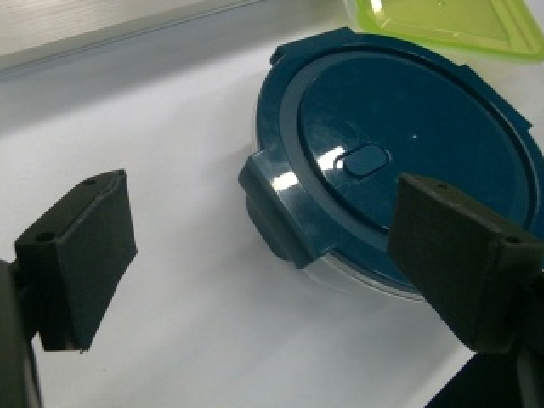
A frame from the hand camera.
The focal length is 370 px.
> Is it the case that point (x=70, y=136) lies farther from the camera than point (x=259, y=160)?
Yes.
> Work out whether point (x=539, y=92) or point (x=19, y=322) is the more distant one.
Point (x=539, y=92).
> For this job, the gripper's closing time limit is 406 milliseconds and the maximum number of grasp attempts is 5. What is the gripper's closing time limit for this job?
The gripper's closing time limit is 406 milliseconds.
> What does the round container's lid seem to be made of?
Glossy plastic
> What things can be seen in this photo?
A round dark-blue lidded container, part of a yellow-green item, a pale board-like edge and two black gripper fingers are on or above a white surface.
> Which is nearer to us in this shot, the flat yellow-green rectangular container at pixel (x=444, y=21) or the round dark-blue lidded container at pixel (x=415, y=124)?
The round dark-blue lidded container.
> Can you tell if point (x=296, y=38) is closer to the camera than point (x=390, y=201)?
No.
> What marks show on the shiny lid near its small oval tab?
Bright white glare spots
